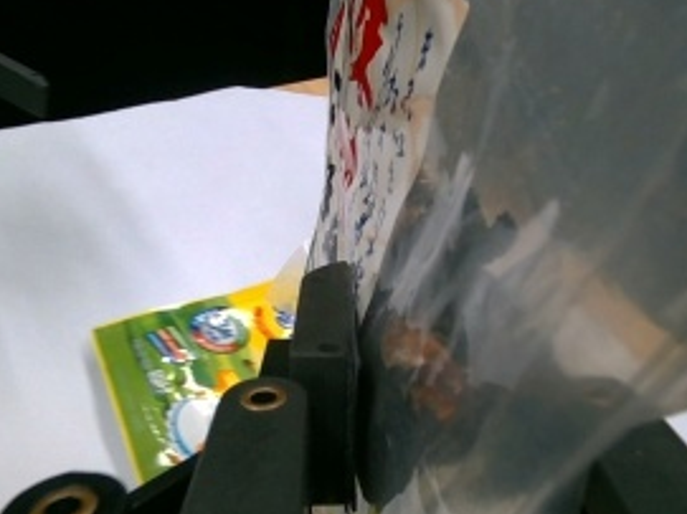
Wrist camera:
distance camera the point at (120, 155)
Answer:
Around 54.0 centimeters.
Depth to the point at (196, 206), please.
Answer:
Around 50.4 centimeters.
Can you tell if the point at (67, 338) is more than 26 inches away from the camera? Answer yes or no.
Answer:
No.
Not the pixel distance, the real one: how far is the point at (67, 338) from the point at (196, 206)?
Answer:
Around 16.7 centimeters.
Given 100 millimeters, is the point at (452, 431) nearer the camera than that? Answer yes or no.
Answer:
Yes.
